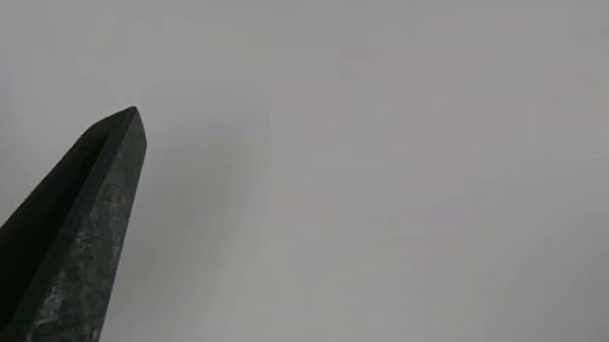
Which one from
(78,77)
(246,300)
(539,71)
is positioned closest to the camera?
(246,300)

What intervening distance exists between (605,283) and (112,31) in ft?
0.826

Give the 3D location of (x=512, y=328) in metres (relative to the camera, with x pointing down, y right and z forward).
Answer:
(0.068, 0.090, 0.281)

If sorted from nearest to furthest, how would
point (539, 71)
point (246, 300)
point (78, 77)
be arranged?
point (246, 300)
point (78, 77)
point (539, 71)

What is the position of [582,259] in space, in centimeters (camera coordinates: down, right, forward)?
(4.0, 12.6, 29.2)

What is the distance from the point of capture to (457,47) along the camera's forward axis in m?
0.316

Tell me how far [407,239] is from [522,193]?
5.9cm

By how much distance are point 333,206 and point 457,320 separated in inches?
2.82

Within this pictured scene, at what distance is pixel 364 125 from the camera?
0.301 meters

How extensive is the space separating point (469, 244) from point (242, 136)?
0.367 ft

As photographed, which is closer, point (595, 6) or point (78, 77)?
point (78, 77)

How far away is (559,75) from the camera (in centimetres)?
31.7

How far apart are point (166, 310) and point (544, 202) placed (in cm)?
17.4

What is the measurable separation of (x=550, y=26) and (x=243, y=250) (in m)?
0.190

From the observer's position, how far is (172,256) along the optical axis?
277mm

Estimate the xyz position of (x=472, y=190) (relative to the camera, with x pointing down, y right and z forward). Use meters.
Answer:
(0.009, 0.077, 0.296)

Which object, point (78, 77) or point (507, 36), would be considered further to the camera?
point (507, 36)

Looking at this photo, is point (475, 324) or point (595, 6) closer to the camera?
point (475, 324)

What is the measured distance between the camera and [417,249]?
0.940 feet

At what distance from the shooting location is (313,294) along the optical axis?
0.277 metres

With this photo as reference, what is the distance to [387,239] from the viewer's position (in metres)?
0.287

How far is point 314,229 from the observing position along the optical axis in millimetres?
285

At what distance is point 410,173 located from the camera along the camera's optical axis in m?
0.296
